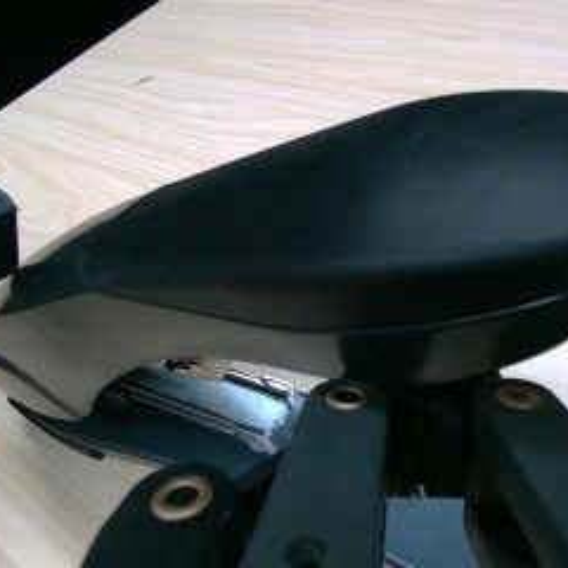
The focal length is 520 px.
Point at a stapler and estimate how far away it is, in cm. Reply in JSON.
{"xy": [394, 254], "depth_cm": 6.7}
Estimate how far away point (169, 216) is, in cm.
9.2
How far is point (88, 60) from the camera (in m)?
0.456
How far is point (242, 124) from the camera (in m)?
0.340
